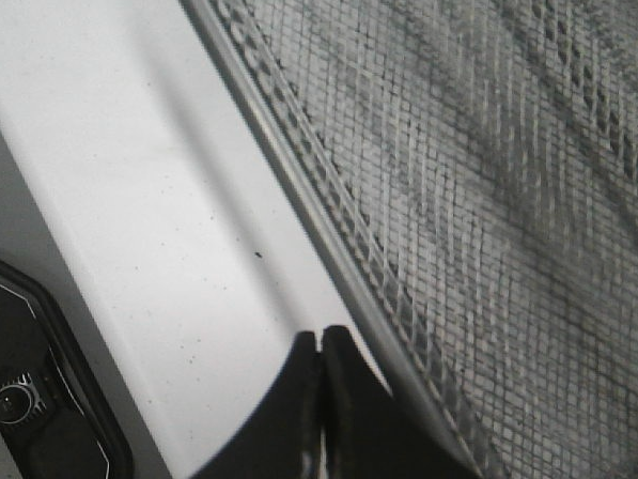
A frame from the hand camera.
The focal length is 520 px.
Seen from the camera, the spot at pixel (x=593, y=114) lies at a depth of 21.9 cm.
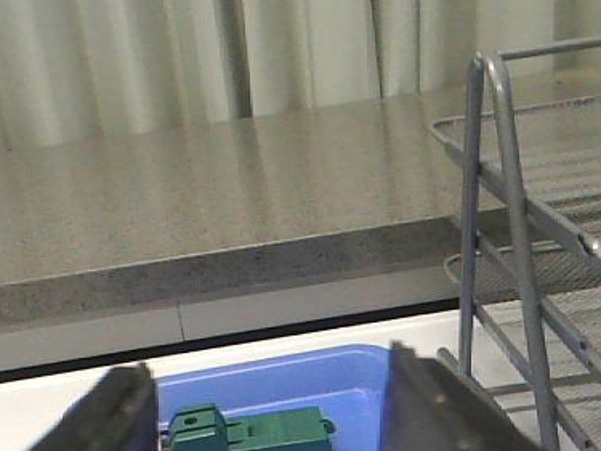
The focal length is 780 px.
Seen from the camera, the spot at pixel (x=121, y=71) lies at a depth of 126.7 cm.
